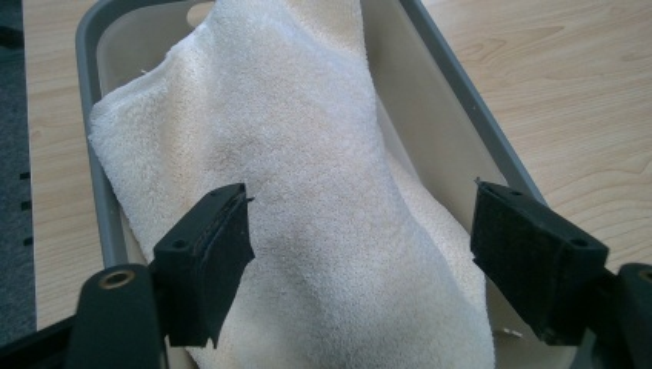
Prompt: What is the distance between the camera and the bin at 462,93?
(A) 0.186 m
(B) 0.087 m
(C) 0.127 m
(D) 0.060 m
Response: (A)

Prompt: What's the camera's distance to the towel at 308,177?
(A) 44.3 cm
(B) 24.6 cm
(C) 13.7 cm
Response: (C)

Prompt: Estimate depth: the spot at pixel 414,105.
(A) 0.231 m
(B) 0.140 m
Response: (A)

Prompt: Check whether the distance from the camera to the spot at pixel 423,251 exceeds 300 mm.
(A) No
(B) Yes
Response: (A)

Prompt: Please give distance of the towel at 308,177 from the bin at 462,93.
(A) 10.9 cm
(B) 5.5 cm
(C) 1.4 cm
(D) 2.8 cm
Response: (A)

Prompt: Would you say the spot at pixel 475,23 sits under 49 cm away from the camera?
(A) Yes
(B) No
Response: (A)

